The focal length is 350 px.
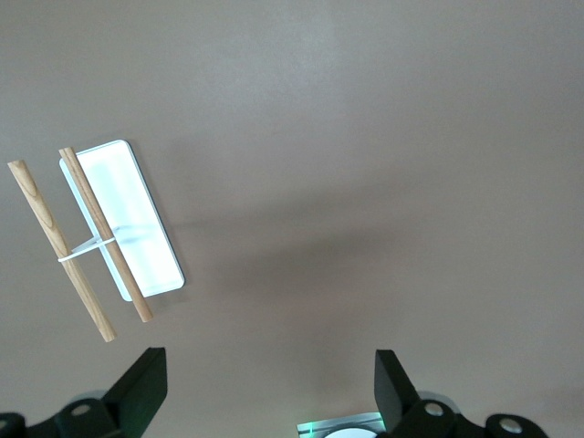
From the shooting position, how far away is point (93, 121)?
1.635 feet

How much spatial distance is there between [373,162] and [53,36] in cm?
46.8

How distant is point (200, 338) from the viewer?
596 mm

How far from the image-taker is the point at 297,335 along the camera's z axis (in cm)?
59.3

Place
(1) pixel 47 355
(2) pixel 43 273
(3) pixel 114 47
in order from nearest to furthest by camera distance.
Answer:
(3) pixel 114 47
(2) pixel 43 273
(1) pixel 47 355

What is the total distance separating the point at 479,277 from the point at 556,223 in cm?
13.8

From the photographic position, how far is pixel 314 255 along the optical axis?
552 mm

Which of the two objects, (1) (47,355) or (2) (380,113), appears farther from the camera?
(1) (47,355)

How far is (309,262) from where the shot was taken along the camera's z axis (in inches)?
21.85

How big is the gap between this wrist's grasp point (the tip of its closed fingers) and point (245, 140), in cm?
38.9

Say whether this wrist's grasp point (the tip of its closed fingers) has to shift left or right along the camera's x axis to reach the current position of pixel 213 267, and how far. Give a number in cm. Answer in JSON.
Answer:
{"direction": "left", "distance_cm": 11.9}

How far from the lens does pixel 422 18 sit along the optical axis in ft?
1.504

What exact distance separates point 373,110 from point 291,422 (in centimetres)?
55.7

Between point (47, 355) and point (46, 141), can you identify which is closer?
point (46, 141)

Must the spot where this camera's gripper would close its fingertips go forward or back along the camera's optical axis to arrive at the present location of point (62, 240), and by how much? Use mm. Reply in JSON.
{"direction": "forward", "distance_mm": 256}

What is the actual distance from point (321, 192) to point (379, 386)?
397mm

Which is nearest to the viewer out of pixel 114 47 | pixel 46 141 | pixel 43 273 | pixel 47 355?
pixel 114 47

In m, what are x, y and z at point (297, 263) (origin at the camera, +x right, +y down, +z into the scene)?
(0.005, 0.063, 0.556)

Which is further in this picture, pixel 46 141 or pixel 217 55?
pixel 46 141

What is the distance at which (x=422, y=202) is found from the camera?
52.7 cm

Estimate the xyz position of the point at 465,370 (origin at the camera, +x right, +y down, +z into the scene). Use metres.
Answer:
(0.296, 0.255, 0.608)

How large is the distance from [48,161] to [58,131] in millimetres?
47

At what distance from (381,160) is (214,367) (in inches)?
17.47

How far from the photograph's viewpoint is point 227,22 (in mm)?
462

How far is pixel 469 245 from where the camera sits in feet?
1.787

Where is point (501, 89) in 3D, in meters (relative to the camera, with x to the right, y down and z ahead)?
(0.284, -0.183, 0.482)

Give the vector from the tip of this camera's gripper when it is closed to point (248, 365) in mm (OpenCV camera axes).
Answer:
(-70, 184, 446)
